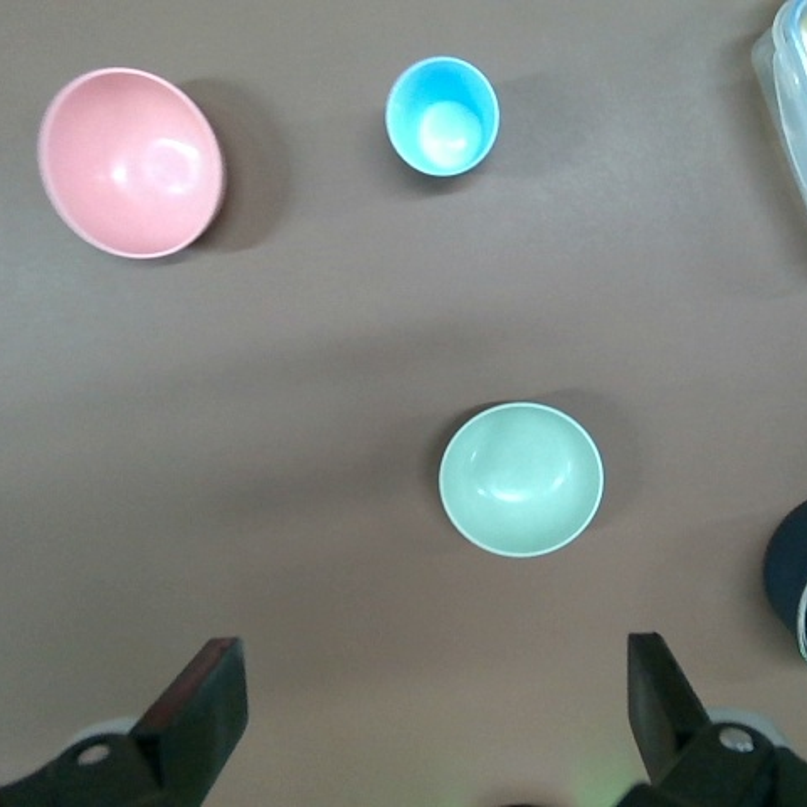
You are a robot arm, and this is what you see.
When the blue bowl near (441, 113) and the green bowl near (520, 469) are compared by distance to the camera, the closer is the blue bowl.
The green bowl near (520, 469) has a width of 0.137 metres.
